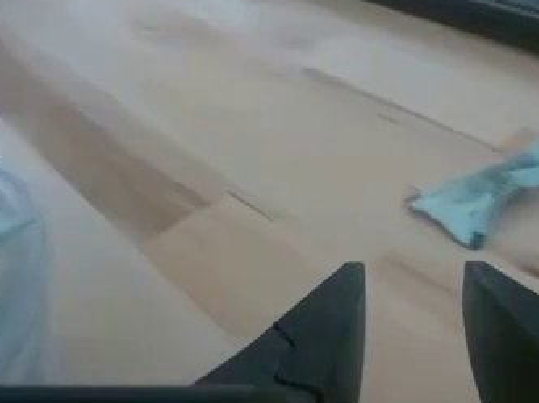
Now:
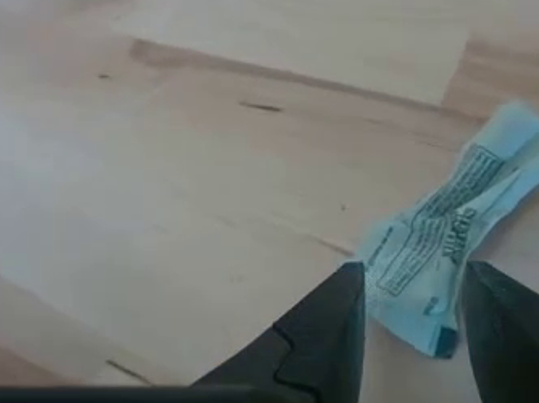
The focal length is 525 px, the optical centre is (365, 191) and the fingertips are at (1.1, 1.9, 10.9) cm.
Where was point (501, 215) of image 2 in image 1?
[528, 184]
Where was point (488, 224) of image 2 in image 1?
[519, 185]
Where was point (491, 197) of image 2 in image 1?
[525, 172]
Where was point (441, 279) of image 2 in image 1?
[482, 204]
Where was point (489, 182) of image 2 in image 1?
[525, 167]
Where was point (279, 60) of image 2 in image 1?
[401, 102]
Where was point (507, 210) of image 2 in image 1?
[532, 184]
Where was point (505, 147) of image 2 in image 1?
[538, 153]
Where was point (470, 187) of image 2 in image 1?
[513, 166]
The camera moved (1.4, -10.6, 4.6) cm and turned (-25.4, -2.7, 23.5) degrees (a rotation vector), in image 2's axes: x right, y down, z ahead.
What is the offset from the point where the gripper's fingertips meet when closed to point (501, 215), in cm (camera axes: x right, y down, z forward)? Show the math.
Same point in image 1: (528, 184)
Lens distortion: small
With the camera's turn undone = (528, 184) rotated by (25.4, 2.7, -23.5) degrees = (509, -148)
Parallax in y = -148 − 215 = -363 px
Pixels from centre = -148 − 191 = -339 px
Depth = (focal length × move down − pixels from centre × move ahead) / parallax = (525 × (-10.6) − (-339) × 4.6) / (-363) = (-5565 − (-1559.4)) / (-363) = -4005.6 / (-363) = 11.0 cm
Right of the camera = (x − centre x) × depth / focal length = (501 − 365) × 11.0 / 525 = 2.8 cm
Down from the camera = (y − centre y) × depth / focal length = (215 − 191) × 11.0 / 525 = 0.5 cm
From the fingertips = (right, down, depth) − fingertips = (2.8, 0.5, 11.0) − (1.1, 1.9, 10.9) = (1.7, -1.4, 0.1) cm
Between the fingers? maybe
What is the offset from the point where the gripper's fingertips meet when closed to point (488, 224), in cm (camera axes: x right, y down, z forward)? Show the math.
Same point in image 1: (519, 185)
Lens distortion: small
With the camera's turn undone = (519, 185) rotated by (25.4, 2.7, -23.5) degrees = (500, -142)
Parallax in y = -142 − 224 = -366 px
Pixels from centre = -142 − 191 = -333 px
Depth = (focal length × move down − pixels from centre × move ahead) / parallax = (525 × (-10.6) − (-333) × 4.6) / (-366) = (-5565 − (-1531.8)) / (-366) = -4033.2 / (-366) = 11.0 cm
Right of the camera = (x − centre x) × depth / focal length = (488 − 365) × 11.0 / 525 = 2.6 cm
Down from the camera = (y − centre y) × depth / focal length = (224 − 191) × 11.0 / 525 = 0.7 cm
From the fingertips = (right, down, depth) − fingertips = (2.6, 0.7, 11.0) − (1.1, 1.9, 10.9) = (1.5, -1.2, 0.1) cm
Between the fingers? maybe
